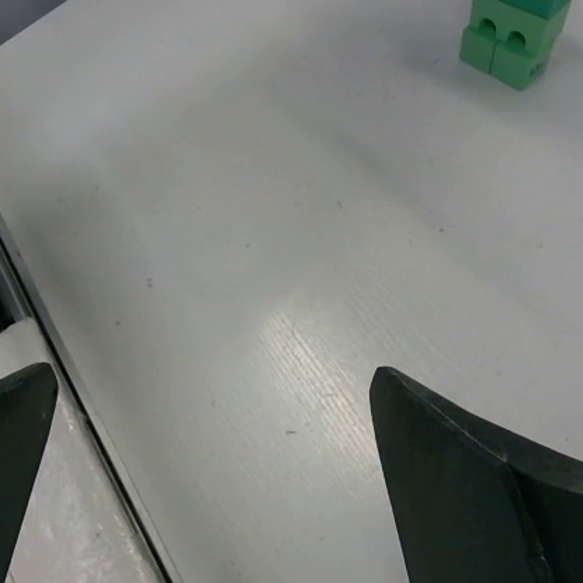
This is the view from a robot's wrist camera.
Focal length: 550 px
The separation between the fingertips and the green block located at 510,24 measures thirty-nine centimetres.
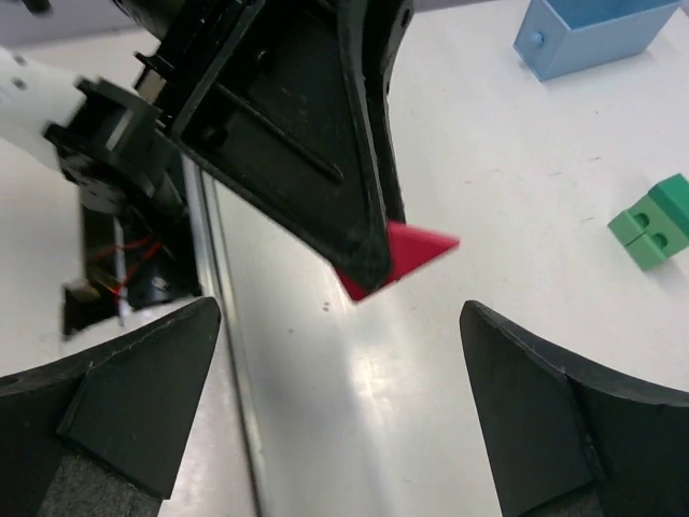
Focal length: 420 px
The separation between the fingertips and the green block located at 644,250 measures forty centimetres.
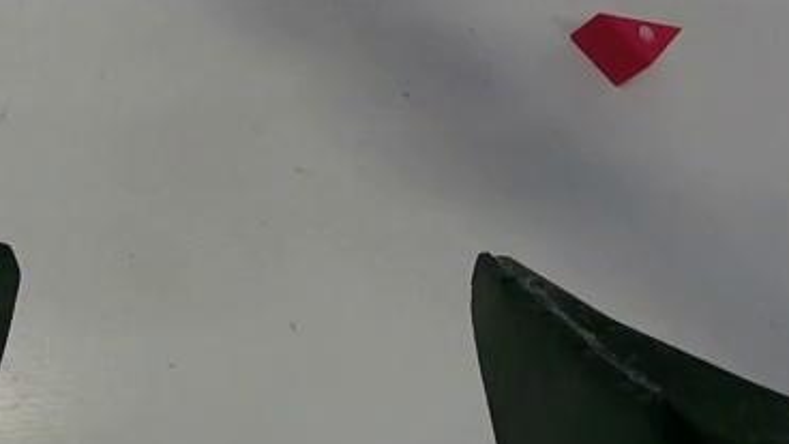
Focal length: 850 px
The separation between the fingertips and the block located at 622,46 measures forty centimetres.
